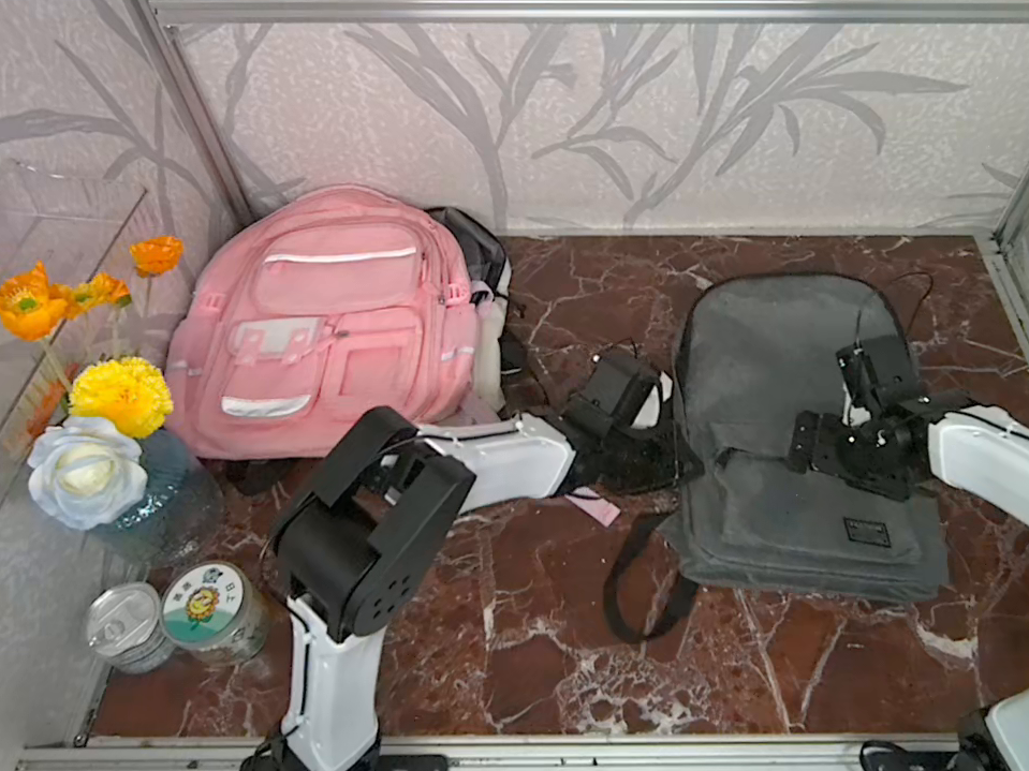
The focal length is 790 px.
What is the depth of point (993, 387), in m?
1.07
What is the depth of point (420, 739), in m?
0.80
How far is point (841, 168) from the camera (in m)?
1.19
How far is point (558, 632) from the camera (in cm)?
85.5
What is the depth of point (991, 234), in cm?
126.7
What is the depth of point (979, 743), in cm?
67.3
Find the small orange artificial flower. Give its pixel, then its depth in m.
(158, 253), 0.751 m
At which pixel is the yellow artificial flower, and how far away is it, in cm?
(131, 391), 68.3 cm
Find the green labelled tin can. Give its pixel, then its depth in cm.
(215, 611), 78.2 cm
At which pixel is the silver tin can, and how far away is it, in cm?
(125, 621), 80.9 cm
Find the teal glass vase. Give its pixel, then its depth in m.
(178, 510), 0.952 m
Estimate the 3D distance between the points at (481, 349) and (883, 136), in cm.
65.4
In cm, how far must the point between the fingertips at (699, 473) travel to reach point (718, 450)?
3.8
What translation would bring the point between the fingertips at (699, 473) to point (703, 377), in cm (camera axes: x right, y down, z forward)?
1.6, -10.5, 8.3
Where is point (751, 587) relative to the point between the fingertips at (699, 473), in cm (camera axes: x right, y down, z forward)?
5.1, 11.3, -5.9
